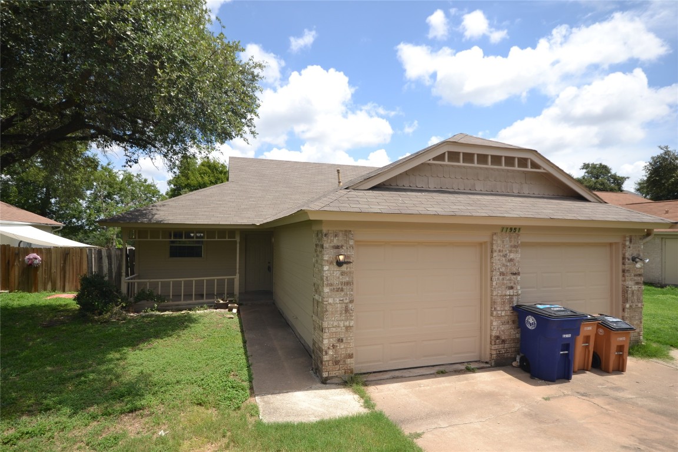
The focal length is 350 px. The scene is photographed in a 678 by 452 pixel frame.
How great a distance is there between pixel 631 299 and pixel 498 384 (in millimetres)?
4262

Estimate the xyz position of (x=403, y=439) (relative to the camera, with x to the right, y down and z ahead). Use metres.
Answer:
(0.73, 2.43, 3.95)

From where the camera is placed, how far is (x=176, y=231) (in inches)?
508

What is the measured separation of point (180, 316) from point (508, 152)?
31.3 ft

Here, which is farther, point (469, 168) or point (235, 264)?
point (235, 264)

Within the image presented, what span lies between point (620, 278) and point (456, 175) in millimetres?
4174

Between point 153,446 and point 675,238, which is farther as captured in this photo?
point 675,238

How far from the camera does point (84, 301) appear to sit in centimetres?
939

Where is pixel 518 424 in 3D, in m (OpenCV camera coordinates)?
(2.29, 2.53, 4.44)

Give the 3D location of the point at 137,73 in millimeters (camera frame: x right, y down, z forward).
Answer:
(-4317, -3259, 7434)

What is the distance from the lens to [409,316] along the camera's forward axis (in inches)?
244

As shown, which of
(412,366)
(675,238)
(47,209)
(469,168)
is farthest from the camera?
(47,209)

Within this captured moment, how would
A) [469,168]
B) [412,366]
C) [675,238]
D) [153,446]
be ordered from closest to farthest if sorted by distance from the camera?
[153,446], [412,366], [469,168], [675,238]

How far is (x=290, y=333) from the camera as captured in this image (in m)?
8.27

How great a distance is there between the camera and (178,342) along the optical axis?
742cm

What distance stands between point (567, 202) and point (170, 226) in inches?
425

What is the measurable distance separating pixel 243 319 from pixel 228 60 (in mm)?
7135

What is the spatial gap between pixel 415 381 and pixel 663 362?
16.8ft

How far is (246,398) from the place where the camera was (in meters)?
4.94

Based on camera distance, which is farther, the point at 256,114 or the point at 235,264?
the point at 235,264

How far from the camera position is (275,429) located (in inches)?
162

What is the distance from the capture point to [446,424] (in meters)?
4.39

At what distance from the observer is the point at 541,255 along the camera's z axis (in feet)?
23.2
